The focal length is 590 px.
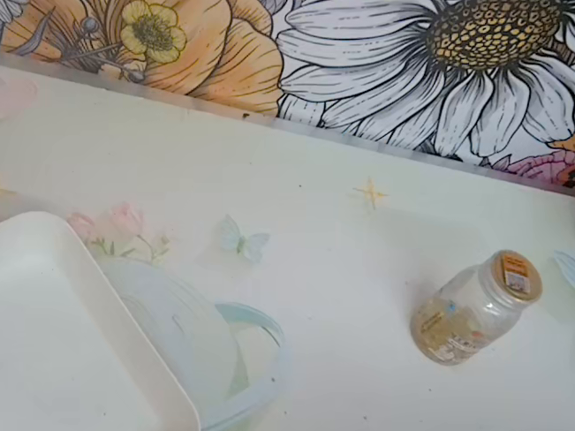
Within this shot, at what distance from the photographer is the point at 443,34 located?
0.549 m

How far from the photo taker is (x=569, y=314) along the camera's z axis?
0.580 m

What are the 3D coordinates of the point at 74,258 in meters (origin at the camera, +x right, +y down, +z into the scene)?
(-0.149, 0.028, 0.393)

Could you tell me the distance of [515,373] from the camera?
1.695ft

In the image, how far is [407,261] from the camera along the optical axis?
1.780ft

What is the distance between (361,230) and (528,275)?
0.147 metres

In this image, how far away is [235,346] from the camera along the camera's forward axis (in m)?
0.430

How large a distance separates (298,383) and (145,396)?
0.115m

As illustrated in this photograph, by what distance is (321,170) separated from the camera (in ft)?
1.856

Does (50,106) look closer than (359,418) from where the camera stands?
No

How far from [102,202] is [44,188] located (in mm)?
46

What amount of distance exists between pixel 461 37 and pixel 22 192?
15.33 inches

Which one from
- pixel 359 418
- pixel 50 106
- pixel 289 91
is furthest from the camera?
pixel 289 91

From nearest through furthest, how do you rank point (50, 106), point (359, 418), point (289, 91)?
point (359, 418)
point (50, 106)
point (289, 91)

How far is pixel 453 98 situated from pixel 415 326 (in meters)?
0.223

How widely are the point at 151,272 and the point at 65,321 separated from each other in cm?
7.5

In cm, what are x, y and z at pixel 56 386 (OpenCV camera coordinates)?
(-15.0, 10.3, 36.0)

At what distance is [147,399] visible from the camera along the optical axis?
376 mm

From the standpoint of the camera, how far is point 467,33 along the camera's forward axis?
1.805ft

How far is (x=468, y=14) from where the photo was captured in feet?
1.758

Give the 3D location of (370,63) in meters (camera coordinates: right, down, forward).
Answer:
(0.070, -0.128, 0.568)
